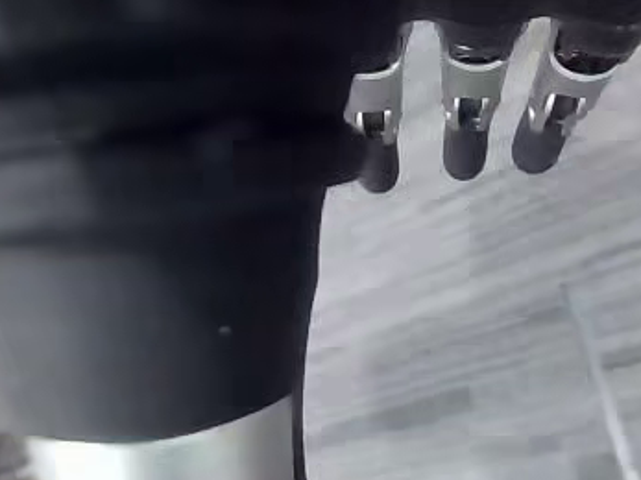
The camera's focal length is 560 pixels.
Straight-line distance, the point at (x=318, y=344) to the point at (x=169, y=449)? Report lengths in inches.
27 inches
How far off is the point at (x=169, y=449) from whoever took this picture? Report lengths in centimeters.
6 centimeters
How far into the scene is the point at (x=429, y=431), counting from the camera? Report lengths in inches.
24 inches
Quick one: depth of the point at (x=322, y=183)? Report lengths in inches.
3 inches
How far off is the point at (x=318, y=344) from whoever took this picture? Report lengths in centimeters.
74 centimeters
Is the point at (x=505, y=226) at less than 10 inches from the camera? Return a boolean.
false
